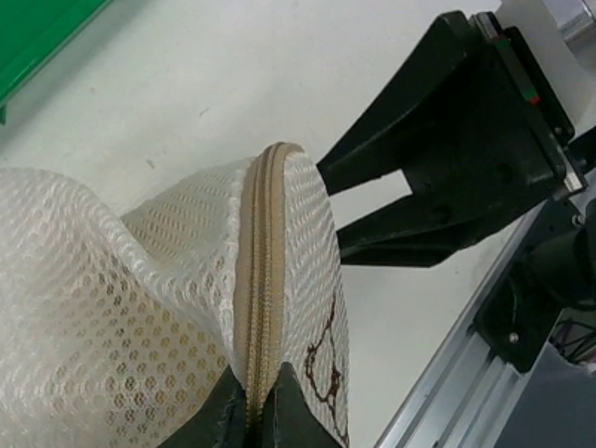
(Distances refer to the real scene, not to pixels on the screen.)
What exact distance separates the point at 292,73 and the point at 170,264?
372 mm

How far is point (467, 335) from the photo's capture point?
19.94 inches

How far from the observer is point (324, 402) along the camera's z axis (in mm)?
175

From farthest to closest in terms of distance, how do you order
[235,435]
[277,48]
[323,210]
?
[277,48]
[323,210]
[235,435]

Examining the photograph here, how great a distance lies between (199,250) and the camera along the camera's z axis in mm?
154

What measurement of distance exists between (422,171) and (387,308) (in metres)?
0.238

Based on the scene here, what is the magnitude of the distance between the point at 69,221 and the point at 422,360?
0.361 metres

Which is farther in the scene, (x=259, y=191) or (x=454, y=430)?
(x=454, y=430)

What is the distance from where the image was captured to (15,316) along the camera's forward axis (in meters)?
0.179

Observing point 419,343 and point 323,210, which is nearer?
point 323,210

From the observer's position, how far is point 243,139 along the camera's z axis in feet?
1.524

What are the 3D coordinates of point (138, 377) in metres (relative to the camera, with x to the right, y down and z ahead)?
(-0.046, 0.044, 0.165)

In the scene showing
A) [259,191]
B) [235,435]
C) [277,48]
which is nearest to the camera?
[235,435]

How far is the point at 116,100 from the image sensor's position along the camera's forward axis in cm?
42.5

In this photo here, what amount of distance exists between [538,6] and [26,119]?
323mm

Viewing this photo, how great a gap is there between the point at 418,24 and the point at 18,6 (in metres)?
0.372

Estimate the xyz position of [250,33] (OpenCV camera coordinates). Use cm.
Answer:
(-4.0, -15.9, 49.9)

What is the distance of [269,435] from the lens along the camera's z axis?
91 mm

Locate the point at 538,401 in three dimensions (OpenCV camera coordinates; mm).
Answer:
(222, 163, 519)

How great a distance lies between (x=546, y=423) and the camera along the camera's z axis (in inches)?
20.27

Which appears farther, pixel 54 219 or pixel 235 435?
pixel 54 219

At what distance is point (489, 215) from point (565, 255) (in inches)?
12.08

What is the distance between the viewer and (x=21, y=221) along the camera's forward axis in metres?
0.191
